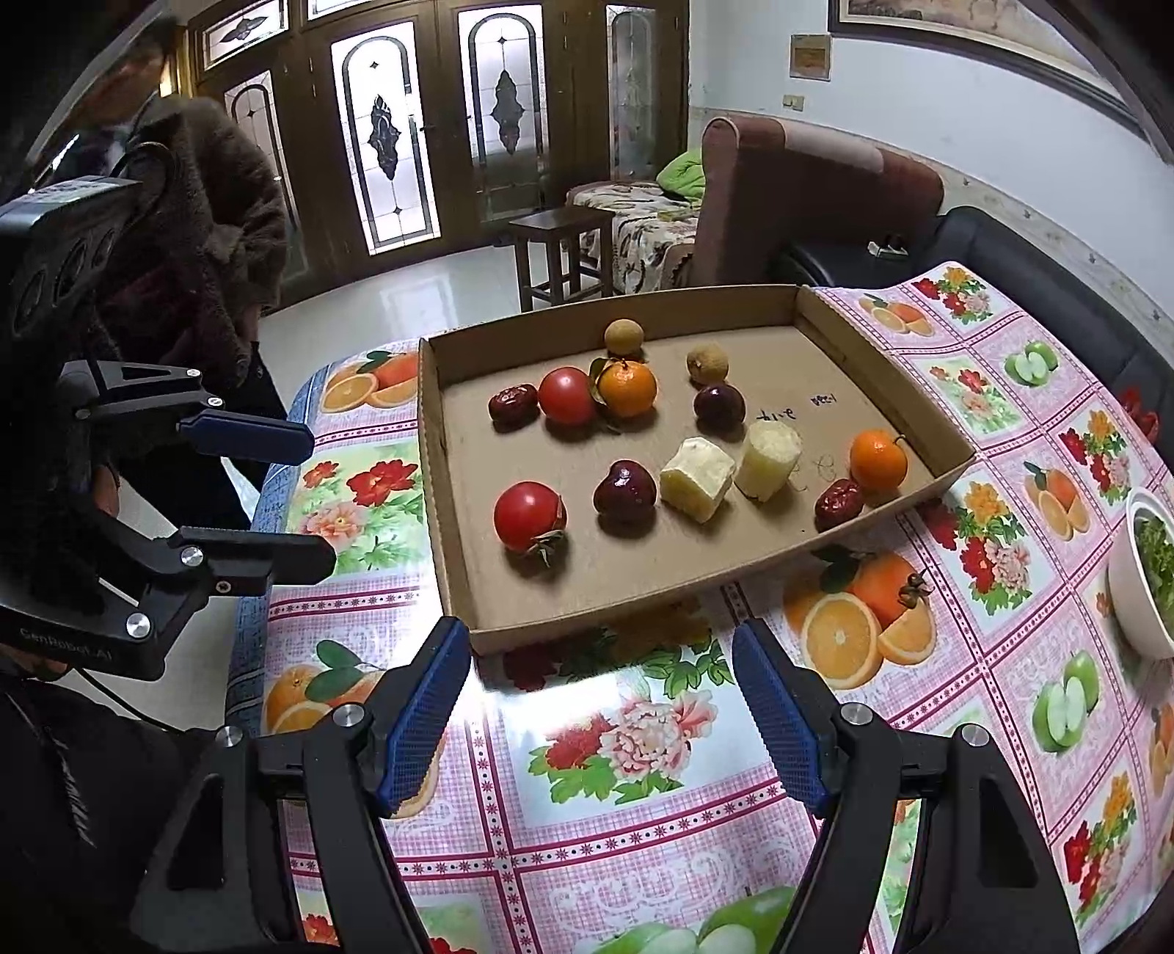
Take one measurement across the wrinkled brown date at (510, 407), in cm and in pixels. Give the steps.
Physical size ≈ 3.0 cm
Edges: (488, 413), (538, 400)
Size in pixels = √((538 - 488)² + (413 - 400)²) = 52 px
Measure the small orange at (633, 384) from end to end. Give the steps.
Physical size ≈ 3.2 cm
Edges: (604, 403), (652, 373)
Size in pixels = √((652 - 604)² + (403 - 373)²) = 57 px
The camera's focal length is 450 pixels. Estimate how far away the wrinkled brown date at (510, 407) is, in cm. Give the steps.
Distance = focal length · physical size / size in pixels = 450 · 3.0 / 52 = 26.0 cm
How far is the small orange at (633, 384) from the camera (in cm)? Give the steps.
Distance = focal length · physical size / size in pixels = 450 · 3.2 / 57 = 25.3 cm
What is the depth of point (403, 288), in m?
2.320
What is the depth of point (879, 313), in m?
0.361
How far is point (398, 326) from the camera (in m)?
2.009
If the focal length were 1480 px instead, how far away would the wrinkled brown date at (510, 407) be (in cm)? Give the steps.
Distance = focal length · physical size / size in pixels = 1480 · 3.0 / 52 = 85.4 cm
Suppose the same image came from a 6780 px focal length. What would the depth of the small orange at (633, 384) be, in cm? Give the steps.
Distance = focal length · physical size / size in pixels = 6780 · 3.2 / 57 = 380.6 cm
